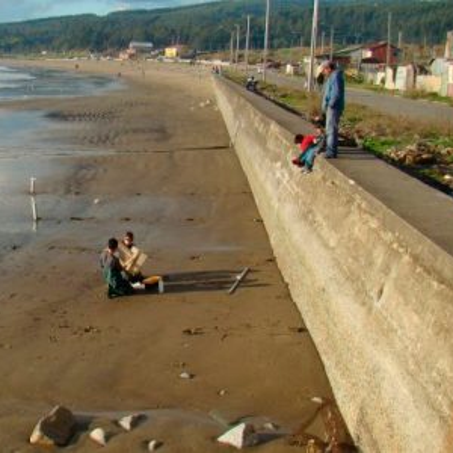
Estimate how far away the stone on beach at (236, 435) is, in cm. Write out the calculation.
Endpoints: (217, 441), (254, 425)
Real size ≈ 35.4 cm
Size in pixels = √((254 − 217)² + (441 − 425)²) = 40 px
Focal length ≈ 790 px
Distance from the camera = focal length × real size / size in pixels = 790 × 35.4 / 40 = 699.1 cm
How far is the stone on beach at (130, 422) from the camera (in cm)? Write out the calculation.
Endpoints: (123, 429), (140, 413)
Real size ≈ 21.7 cm
Size in pixels = √((140 − 123)² + (429 − 413)²) = 23 px
Distance from the camera = focal length × real size / size in pixels = 790 × 21.7 / 23 = 745.3 cm
